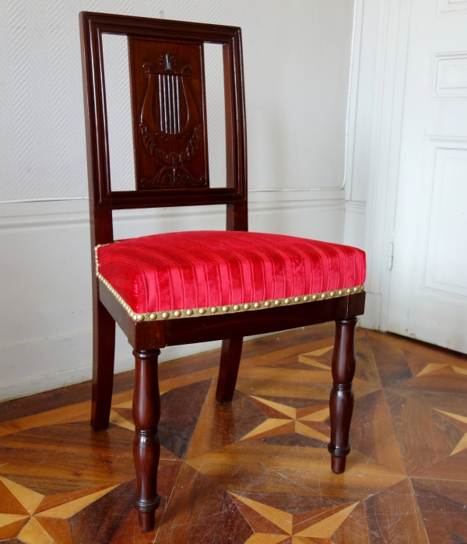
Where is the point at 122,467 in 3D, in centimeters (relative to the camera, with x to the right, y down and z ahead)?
(-25, 44, 136)

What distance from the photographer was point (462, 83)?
6.57 feet

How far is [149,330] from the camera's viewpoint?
104 centimetres

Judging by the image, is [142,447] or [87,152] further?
[87,152]

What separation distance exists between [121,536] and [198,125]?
0.92 metres

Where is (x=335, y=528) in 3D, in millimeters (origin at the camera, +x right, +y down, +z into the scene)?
(196, 494, 1160)

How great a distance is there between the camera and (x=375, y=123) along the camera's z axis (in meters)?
2.29

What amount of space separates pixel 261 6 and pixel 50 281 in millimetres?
1160

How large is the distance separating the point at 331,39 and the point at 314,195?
0.59 metres

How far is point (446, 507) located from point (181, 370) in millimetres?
940

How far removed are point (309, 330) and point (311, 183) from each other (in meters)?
0.57

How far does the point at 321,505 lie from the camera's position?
1.23m

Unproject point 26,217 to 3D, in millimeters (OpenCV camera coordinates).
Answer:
(-577, -152, 1679)

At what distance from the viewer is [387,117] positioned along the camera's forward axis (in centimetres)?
225

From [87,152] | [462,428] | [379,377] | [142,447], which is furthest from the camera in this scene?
[379,377]

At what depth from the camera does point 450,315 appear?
7.06ft

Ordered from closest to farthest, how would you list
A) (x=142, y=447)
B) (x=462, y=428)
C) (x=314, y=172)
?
(x=142, y=447) → (x=462, y=428) → (x=314, y=172)

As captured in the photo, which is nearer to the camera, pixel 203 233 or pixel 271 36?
pixel 203 233

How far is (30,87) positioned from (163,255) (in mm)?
816

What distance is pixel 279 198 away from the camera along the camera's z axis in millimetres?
2229

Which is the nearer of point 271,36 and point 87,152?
point 87,152

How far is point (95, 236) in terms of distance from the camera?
1.33 meters

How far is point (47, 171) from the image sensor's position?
1.70 m
